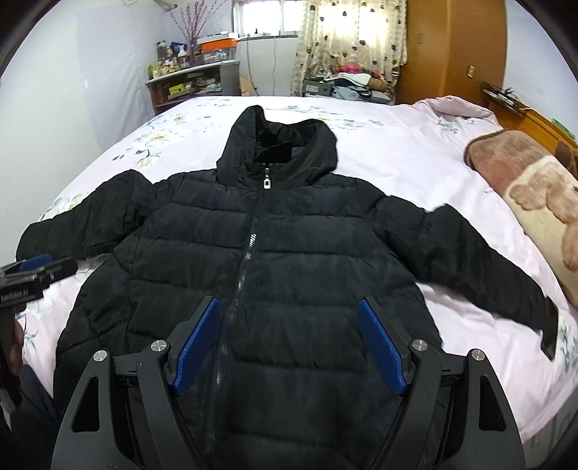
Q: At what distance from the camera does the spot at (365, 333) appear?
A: 10.2 centimetres
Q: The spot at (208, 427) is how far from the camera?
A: 13.8 centimetres
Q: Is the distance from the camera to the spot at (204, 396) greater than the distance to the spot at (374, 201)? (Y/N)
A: N
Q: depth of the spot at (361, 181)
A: 41.1 centimetres
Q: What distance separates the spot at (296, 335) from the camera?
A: 22.2 centimetres
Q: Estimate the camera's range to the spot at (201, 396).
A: 16.1 centimetres
